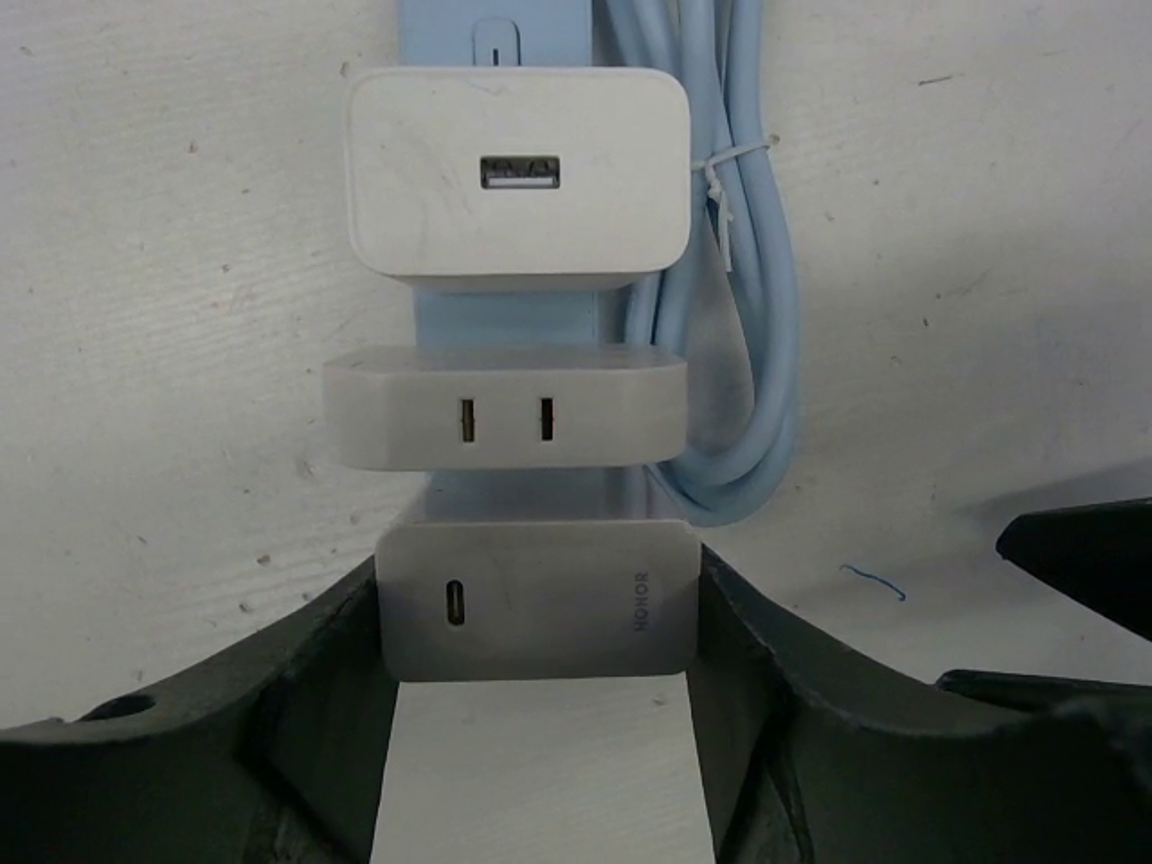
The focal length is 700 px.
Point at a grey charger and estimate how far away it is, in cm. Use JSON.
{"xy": [506, 411], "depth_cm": 11.2}
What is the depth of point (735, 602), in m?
0.106
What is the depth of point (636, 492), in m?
0.132
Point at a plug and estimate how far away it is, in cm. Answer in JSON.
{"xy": [540, 600], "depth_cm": 11.7}
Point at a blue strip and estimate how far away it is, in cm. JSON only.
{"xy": [513, 319], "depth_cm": 16.3}
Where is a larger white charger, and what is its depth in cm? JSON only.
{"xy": [519, 175], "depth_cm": 10.9}
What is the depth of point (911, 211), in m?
0.196
